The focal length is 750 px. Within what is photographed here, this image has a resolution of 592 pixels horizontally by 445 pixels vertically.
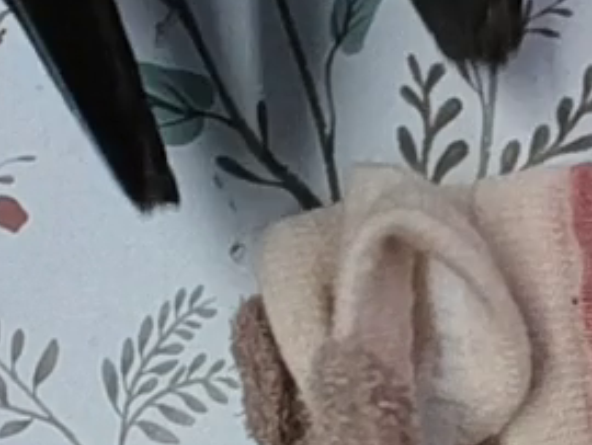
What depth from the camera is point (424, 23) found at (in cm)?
11.5

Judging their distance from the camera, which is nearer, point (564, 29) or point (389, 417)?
point (389, 417)

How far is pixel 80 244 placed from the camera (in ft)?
0.408

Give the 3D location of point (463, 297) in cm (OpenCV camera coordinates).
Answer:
(1.9, 0.9, 8.5)

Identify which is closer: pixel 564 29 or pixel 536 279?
pixel 536 279

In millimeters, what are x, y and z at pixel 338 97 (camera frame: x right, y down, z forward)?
(7, -21, 124)

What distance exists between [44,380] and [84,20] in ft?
0.221

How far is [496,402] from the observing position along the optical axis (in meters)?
0.086

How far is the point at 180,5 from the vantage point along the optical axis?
0.444 ft

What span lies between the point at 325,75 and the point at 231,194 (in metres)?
0.026

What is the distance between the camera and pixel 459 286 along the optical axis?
0.281 ft

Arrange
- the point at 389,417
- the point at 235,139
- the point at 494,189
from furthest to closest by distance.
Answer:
the point at 235,139
the point at 494,189
the point at 389,417

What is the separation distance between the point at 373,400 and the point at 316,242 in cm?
3.0

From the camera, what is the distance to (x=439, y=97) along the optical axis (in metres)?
0.121

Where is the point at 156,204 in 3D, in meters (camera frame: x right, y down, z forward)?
(-0.017, -0.002, 0.089)

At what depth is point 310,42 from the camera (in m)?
0.128

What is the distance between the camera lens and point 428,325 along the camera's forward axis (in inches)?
3.40

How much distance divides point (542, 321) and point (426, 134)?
4.0 cm

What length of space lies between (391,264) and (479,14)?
0.039m

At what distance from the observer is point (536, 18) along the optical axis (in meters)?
0.123

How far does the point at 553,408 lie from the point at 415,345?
0.021 m

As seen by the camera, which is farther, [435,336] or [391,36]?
[391,36]

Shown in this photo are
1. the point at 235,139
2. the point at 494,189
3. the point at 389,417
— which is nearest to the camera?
the point at 389,417
